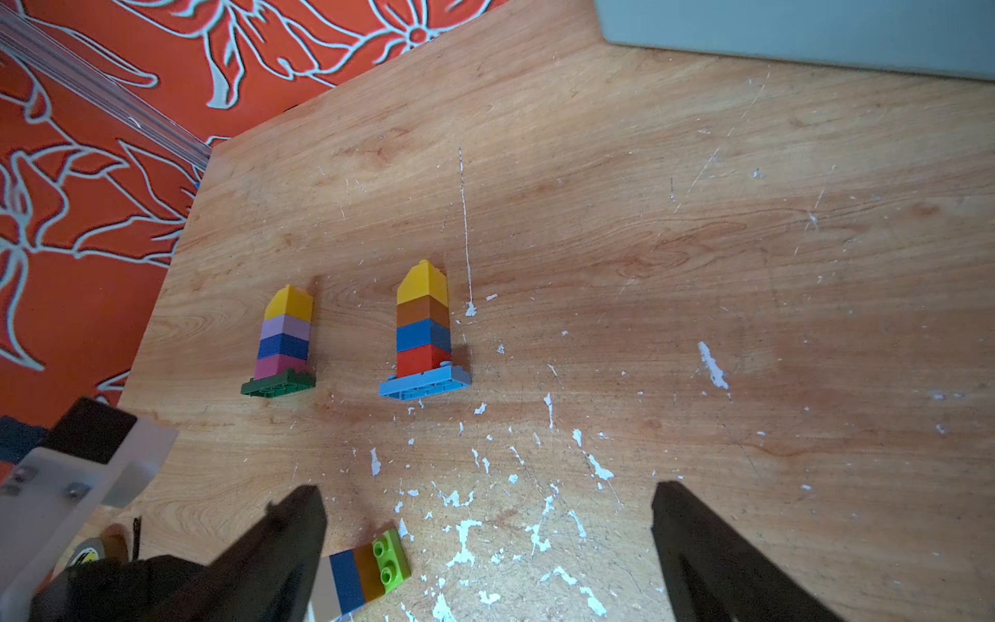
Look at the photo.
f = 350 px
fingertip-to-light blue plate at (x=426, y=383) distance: 167 mm
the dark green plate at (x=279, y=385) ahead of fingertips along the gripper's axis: 199 mm
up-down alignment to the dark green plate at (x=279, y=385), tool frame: Down 125 mm
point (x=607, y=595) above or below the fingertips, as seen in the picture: Below
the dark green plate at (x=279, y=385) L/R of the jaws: Left
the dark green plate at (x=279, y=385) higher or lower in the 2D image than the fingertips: Higher
